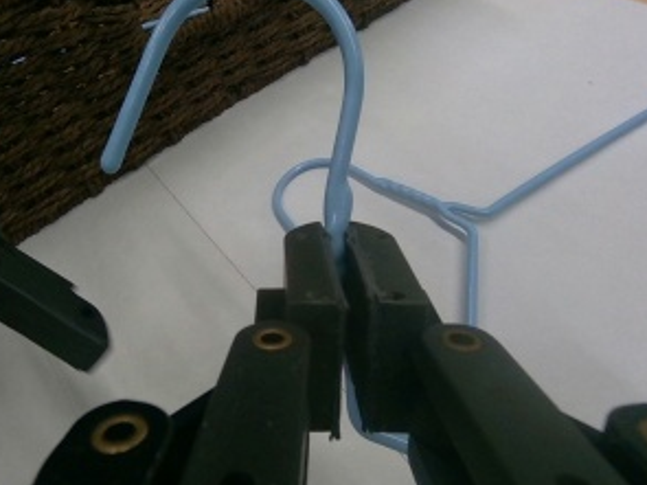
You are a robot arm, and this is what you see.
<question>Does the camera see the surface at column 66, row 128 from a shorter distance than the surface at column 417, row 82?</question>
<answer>Yes</answer>
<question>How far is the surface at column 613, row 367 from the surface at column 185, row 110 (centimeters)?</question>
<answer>23.7 cm</answer>
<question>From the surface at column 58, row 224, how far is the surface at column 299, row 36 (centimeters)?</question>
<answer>17.7 cm</answer>
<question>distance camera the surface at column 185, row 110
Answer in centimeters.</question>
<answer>26.5 cm</answer>
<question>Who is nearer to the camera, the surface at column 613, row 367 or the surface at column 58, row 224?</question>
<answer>The surface at column 613, row 367</answer>
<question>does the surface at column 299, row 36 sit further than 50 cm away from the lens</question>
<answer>No</answer>
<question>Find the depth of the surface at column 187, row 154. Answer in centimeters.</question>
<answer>26.9 cm</answer>
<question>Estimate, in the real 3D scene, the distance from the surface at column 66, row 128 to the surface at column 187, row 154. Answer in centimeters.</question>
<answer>6.4 cm</answer>
